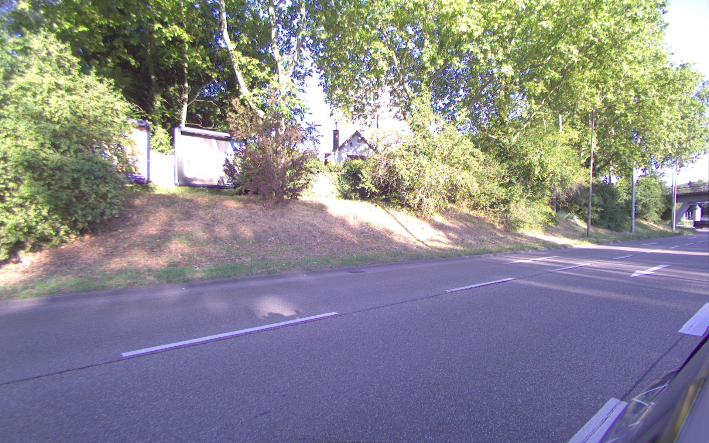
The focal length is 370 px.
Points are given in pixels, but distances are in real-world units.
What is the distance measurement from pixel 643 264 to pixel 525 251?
16.9ft

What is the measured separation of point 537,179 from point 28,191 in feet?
89.1

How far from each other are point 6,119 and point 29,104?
76 centimetres

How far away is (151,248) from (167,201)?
361 cm

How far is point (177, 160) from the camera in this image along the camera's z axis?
60.8 feet

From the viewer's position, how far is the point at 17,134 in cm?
813

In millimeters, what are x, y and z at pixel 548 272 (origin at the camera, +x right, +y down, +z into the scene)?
(5780, 1543, 10684)

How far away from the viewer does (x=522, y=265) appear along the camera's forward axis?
40.4ft

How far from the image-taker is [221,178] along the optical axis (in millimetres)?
19962

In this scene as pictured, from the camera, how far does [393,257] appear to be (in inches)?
503

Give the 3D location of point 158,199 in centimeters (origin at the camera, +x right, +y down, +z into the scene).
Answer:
(-719, -66, 1378)

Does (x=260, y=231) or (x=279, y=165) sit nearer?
(x=260, y=231)

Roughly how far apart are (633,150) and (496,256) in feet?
108

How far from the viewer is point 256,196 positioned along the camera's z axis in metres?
17.1

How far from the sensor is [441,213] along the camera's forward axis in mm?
22210

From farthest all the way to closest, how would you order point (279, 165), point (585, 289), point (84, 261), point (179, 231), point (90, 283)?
1. point (279, 165)
2. point (179, 231)
3. point (84, 261)
4. point (585, 289)
5. point (90, 283)

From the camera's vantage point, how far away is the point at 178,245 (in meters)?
11.2

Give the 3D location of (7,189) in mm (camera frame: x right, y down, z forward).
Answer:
(-8447, -658, 9044)

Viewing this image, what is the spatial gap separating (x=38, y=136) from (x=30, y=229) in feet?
8.83

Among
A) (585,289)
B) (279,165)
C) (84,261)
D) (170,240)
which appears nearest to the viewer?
(585,289)

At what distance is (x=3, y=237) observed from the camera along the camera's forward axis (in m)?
8.01

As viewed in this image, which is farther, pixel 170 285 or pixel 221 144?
pixel 221 144

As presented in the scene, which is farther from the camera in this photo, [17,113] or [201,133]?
[201,133]
